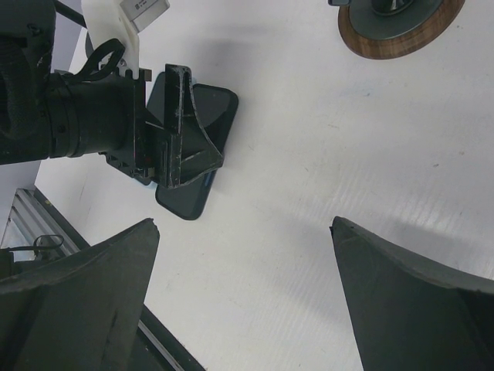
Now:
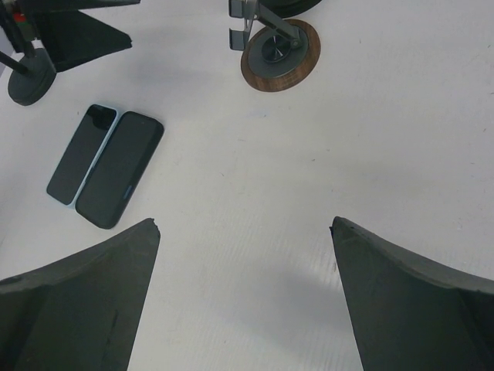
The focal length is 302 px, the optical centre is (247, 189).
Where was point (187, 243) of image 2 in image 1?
[261, 246]
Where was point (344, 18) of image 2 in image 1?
out of view
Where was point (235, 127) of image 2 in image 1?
[327, 107]
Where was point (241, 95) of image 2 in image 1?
[337, 63]
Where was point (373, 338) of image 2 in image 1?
on the gripper
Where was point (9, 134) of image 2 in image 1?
hidden
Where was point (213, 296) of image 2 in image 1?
[289, 313]
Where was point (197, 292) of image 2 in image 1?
[271, 304]
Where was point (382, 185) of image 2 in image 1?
out of view
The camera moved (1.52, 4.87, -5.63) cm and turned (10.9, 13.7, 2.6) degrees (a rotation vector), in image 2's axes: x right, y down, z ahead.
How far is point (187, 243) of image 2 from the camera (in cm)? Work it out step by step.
In image 1: (261, 246)
Lens distortion: small
With the camera's turn undone = (261, 246) rotated by (-10.9, -13.7, -2.6) degrees = (191, 311)
Disparity in y = 311 − 243 = 68 px
Pixels from centre = 311 − 189 = 122 px
Depth = (focal length × move down − pixels from centre × move ahead) / disparity = (302 × 4.87 − 122 × (-5.63)) / 68 = (1470.74 − (-686.86)) / 68 = 2157.6 / 68 = 31.7 cm
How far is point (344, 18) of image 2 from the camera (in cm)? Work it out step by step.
In image 1: out of view, so can't triangulate
Estimated depth ≈ 32.3 cm
